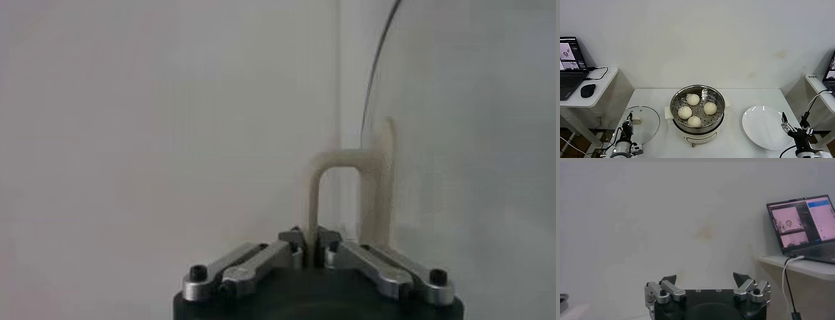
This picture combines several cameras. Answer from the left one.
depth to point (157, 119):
0.56 metres
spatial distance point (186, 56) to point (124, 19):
0.10 metres
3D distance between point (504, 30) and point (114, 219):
0.59 metres
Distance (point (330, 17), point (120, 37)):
0.30 metres
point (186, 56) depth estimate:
0.53 metres
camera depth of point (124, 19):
0.52 metres
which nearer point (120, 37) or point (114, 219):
Point (120, 37)
